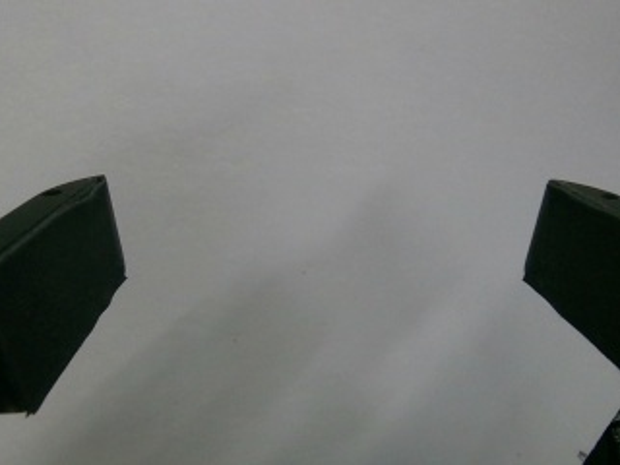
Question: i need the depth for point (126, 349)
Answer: 5.0 inches.

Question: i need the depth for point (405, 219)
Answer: 6.2 inches.

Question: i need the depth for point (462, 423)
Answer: 5.1 inches.

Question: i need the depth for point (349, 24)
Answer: 7.7 inches.

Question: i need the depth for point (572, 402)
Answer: 5.4 inches.

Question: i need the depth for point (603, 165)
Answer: 7.0 inches.

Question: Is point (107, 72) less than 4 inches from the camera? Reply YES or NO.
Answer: NO.

